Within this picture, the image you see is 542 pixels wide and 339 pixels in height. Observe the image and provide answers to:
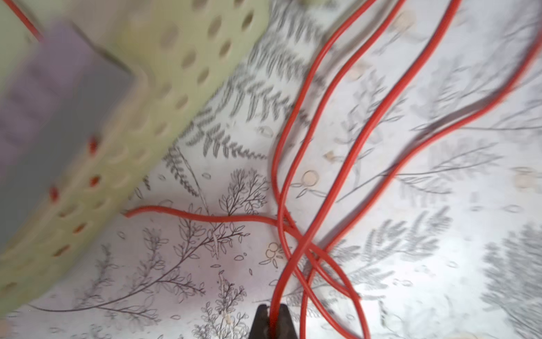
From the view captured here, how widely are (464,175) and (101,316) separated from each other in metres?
0.216

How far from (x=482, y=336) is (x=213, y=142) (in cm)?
17.4

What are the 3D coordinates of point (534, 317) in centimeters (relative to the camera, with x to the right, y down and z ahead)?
(13.7, 7.2, 11.6)

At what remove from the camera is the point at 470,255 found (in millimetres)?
119

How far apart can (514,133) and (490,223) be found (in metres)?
0.044

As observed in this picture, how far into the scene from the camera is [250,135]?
0.128m

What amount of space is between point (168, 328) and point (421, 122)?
0.577 feet

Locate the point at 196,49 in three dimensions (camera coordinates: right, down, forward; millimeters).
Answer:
(-27, -40, 86)

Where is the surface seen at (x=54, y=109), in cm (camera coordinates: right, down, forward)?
(-4.3, -1.1, 4.7)

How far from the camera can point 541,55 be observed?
0.117 m

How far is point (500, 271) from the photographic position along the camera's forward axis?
11.7 cm

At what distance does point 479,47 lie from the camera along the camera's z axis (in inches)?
4.71

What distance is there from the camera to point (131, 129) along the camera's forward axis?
0.085 meters

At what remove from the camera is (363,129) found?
12.3 cm

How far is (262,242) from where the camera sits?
0.417 ft

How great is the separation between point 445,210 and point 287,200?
0.083 m

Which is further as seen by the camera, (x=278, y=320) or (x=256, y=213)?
(x=256, y=213)

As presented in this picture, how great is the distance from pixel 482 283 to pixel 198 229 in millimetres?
154

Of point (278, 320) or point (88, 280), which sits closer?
point (278, 320)

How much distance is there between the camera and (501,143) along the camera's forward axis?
11.8 cm

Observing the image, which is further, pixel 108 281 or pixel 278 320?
pixel 108 281
